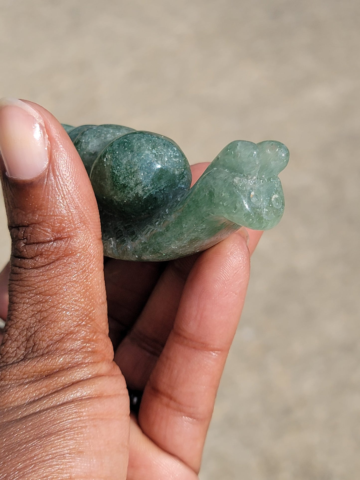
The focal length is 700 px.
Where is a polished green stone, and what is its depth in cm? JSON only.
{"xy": [168, 196], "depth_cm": 16.3}
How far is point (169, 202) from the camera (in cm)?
16.4
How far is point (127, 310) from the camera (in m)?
0.200
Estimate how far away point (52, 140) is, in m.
0.141
